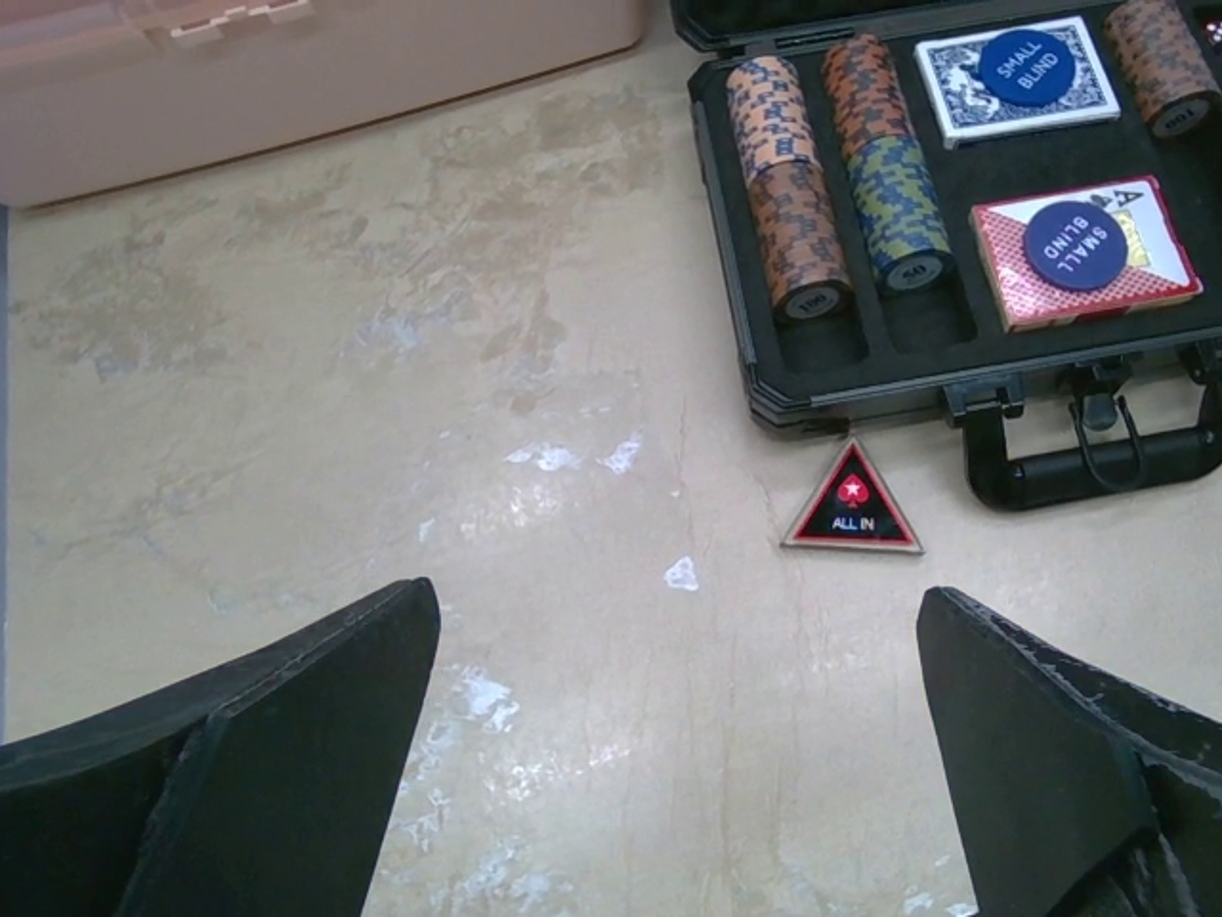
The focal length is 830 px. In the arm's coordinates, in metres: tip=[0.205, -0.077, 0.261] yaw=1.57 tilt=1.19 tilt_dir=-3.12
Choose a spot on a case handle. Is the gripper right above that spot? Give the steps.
Case handle: pixel (1159, 459)
Where the gripper would land: (730, 701)
Error right in the image ≈ 0.208 m
Error up in the image ≈ 0.110 m
Image right, in the arm's axes = (cos(yaw), sin(yaw)) = (cos(1.57), sin(1.57)) = (0.001, 1.000)
Image up, in the arm's axes = (-sin(yaw), cos(yaw)) = (-1.000, 0.001)
Move = error right · image right + error up · image up = 0.208 · (0.001, 1.000) + 0.110 · (-1.000, 0.001) = (-0.110, 0.208) m
Goal = tip + move = (0.205, -0.077) + (-0.110, 0.208) = (0.095, 0.131) m
Distance to move = √((-0.110)² + 0.208²) = 0.235 m
Lined up (within 0.02 m)? 0.235 ≥ 0.02, so no
